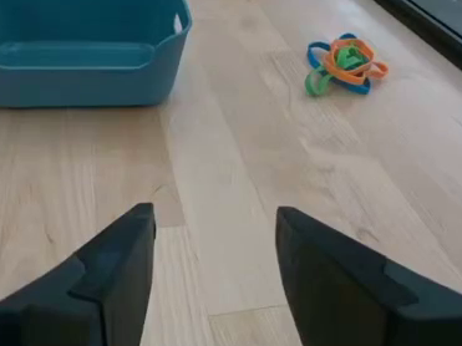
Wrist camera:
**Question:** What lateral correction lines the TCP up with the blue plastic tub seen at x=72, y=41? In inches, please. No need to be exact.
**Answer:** left by 4

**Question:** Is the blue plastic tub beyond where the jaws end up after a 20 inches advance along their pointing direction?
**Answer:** No

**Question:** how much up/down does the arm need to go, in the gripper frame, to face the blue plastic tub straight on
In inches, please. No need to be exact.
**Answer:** up by 1

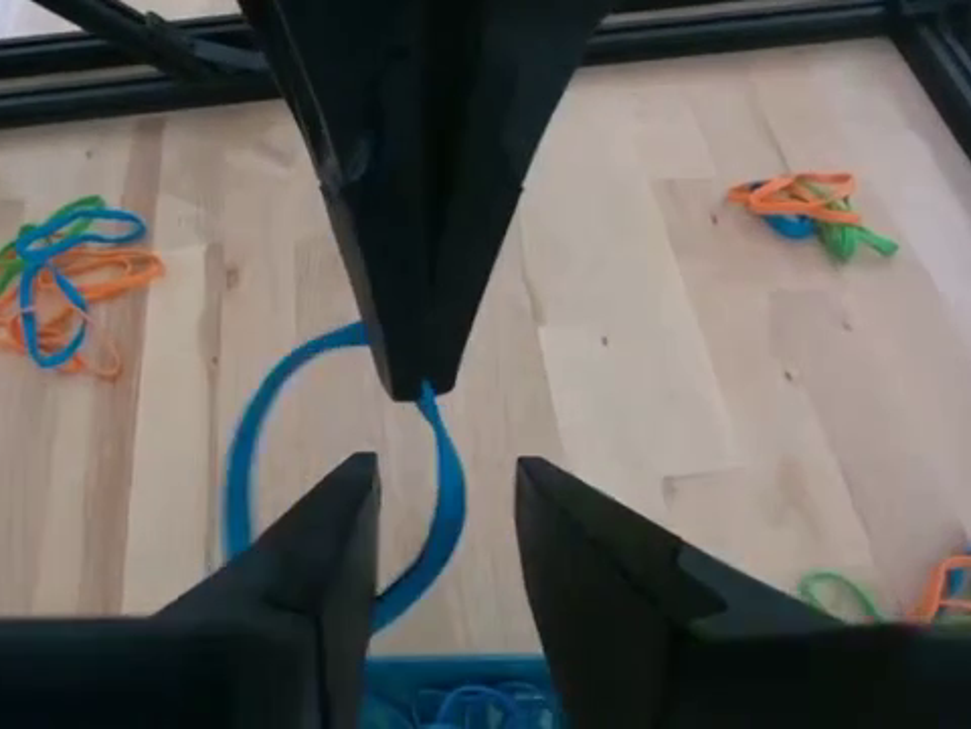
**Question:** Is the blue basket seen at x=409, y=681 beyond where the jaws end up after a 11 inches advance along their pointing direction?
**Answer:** No

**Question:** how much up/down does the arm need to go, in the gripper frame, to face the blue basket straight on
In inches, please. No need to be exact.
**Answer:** down by 7

